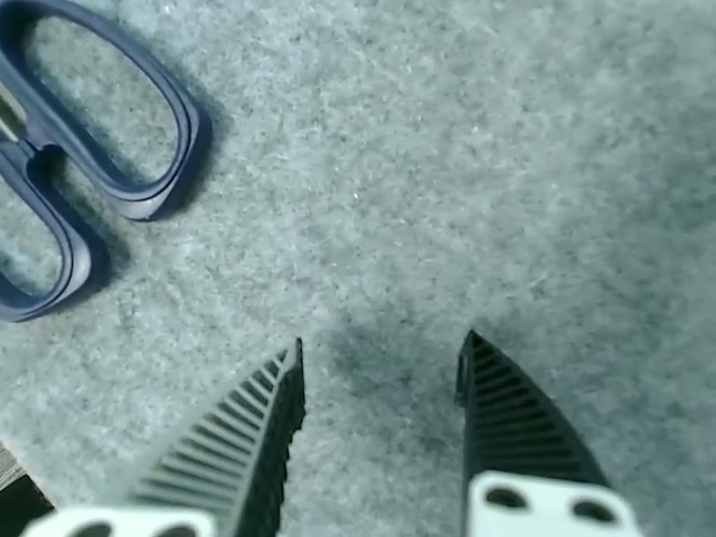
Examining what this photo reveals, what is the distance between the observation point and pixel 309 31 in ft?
0.39

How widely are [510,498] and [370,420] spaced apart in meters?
0.06

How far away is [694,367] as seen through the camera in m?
0.12

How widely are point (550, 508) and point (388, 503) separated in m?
0.07

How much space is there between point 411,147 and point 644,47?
0.06m

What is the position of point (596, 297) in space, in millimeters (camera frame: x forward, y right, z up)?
(118, 56, -6)

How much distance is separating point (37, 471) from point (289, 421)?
0.290 ft

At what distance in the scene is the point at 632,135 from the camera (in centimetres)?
11.4

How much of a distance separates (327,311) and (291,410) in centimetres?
2.9

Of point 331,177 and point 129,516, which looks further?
point 331,177

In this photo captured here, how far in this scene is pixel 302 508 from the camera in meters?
0.13

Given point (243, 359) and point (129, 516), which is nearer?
point (129, 516)

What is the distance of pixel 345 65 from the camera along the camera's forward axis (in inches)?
4.71

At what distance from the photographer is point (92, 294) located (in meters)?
0.13

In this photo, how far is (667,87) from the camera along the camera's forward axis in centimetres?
11.2

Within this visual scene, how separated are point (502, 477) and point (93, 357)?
110 millimetres

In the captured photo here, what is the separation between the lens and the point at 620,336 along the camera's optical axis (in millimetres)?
119

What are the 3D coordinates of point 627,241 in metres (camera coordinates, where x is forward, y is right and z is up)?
(0.116, 0.062, 0.007)

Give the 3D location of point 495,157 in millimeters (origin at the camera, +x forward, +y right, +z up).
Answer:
(118, 32, 26)

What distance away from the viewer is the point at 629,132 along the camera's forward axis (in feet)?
0.37
